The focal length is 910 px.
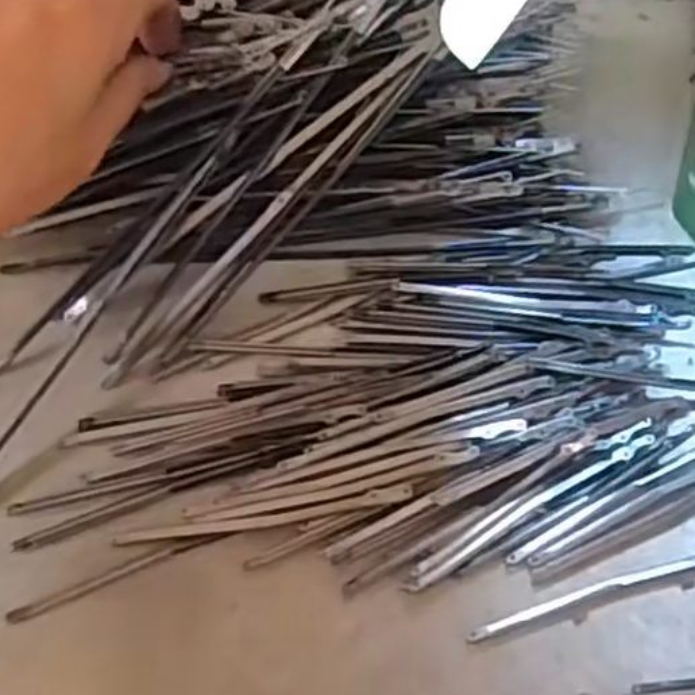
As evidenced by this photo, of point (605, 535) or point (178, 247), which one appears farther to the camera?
point (178, 247)

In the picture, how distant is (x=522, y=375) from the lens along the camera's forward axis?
31.3 cm

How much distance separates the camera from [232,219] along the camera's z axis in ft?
1.12

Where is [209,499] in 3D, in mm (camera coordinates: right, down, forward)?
(-45, 51, 307)

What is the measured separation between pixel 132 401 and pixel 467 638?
14.2 cm

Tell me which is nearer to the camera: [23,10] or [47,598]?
[23,10]

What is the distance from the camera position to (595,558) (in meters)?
0.30

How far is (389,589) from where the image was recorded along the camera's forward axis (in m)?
0.29

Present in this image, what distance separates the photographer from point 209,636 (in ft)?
0.94

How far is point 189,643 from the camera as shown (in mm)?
286

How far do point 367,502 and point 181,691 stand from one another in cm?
8.0

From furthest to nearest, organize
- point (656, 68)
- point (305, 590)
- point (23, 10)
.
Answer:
point (656, 68)
point (305, 590)
point (23, 10)

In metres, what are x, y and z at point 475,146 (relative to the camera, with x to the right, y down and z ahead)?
(0.050, -0.077, 0.348)

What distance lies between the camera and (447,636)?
28.5 centimetres

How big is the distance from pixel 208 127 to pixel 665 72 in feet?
0.67

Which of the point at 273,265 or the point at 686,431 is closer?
the point at 686,431

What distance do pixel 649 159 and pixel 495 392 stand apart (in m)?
0.14

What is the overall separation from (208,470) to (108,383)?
0.170 ft

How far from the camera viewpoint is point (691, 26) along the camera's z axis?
1.353ft

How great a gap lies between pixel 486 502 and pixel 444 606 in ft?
0.12

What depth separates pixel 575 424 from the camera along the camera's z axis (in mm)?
310

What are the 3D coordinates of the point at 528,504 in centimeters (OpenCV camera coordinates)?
(6.0, 5.2, 29.9)

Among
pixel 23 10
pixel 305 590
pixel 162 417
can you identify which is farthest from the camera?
pixel 162 417
